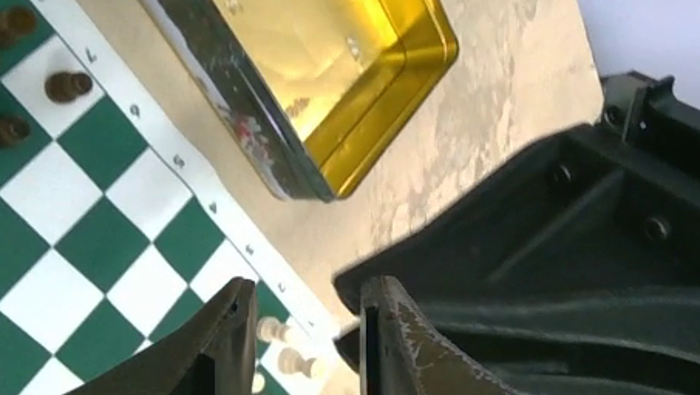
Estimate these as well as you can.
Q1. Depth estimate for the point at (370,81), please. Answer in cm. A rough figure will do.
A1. 48 cm.

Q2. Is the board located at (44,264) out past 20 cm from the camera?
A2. Yep.

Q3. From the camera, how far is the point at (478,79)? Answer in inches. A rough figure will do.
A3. 24 in.

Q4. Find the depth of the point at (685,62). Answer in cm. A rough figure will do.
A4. 77 cm.

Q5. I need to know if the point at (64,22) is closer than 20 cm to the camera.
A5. Nope.

